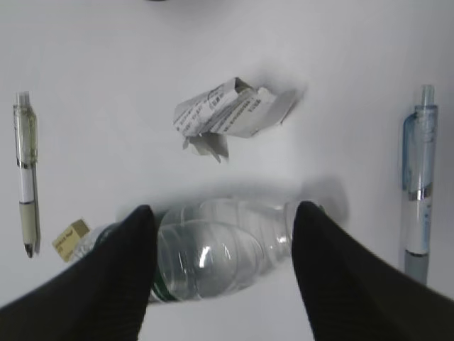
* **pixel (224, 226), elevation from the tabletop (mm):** 44
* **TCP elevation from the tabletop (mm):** 112
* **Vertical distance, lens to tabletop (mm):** 218
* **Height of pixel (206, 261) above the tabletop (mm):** 49
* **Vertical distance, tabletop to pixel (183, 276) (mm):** 52
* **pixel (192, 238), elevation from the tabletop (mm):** 48
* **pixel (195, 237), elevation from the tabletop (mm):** 48
